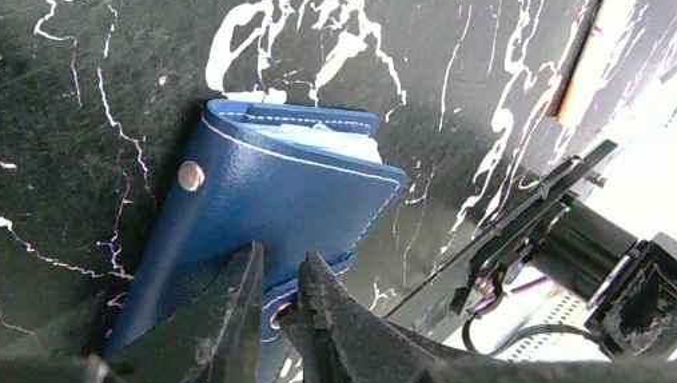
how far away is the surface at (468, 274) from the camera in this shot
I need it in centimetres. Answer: about 40.4 cm
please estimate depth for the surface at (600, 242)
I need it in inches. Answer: about 16.8 in
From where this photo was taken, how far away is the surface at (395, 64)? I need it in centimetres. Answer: about 17.6 cm
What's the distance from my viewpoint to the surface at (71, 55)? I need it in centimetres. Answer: about 9.5 cm
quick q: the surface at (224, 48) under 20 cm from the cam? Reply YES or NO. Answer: YES
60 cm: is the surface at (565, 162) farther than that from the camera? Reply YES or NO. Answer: NO
